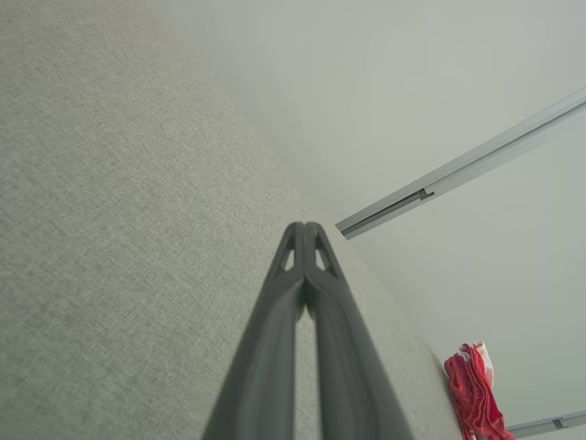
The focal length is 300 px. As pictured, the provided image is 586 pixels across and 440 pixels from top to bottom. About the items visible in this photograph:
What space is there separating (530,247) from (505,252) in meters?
0.059

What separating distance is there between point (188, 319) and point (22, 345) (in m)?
0.080

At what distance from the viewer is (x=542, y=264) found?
0.750m

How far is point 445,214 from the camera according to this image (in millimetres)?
740

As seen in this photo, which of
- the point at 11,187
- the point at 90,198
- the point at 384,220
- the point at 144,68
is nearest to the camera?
the point at 11,187

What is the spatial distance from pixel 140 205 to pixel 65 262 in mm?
60

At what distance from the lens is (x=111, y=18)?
292 mm

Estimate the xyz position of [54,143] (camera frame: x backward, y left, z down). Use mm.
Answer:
(-181, 141, -45)

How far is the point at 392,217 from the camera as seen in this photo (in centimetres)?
77.4

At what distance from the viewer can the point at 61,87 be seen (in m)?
0.205

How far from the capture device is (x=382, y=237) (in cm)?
81.0

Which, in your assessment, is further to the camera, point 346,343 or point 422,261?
point 422,261

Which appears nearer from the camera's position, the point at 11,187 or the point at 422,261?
the point at 11,187

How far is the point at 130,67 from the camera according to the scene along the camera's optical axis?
0.273 m

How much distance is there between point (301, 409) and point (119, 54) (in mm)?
334

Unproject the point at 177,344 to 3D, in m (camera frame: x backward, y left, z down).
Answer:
(-0.181, 0.067, 0.072)

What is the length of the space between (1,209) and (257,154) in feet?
0.887

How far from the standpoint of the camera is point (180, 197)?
9.33 inches

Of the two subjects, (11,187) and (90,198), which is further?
(90,198)

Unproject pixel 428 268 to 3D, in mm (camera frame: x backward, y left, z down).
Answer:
(-829, -382, 137)

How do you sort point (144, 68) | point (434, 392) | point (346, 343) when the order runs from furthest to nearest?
1. point (434, 392)
2. point (144, 68)
3. point (346, 343)

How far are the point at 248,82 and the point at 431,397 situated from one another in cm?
69.3

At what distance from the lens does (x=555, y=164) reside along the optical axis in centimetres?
62.6
